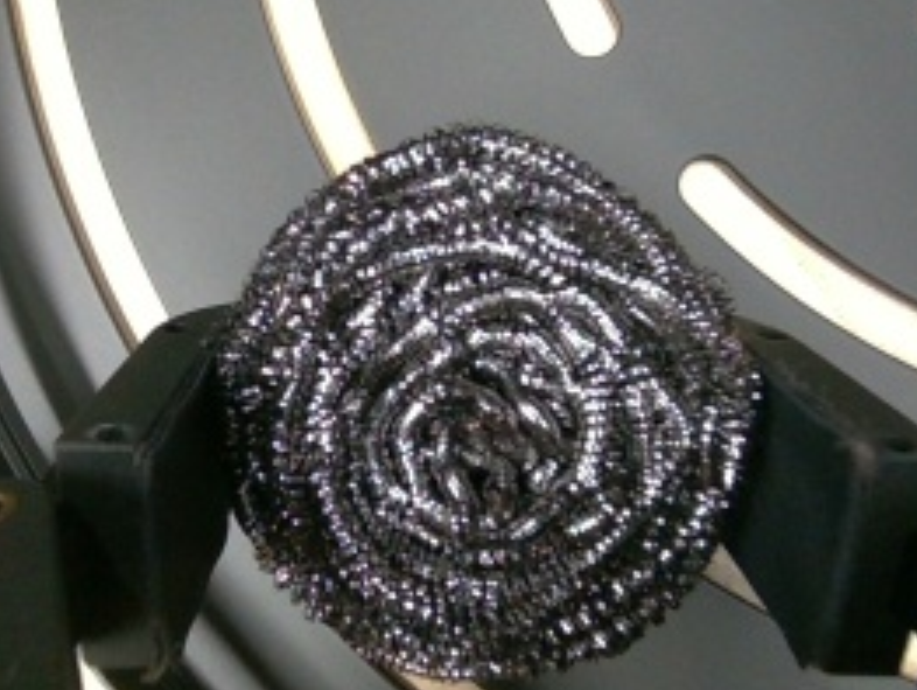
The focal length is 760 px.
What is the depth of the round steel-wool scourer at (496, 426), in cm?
6.7
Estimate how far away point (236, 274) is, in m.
0.119
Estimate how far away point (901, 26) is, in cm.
10.8
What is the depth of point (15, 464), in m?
0.122
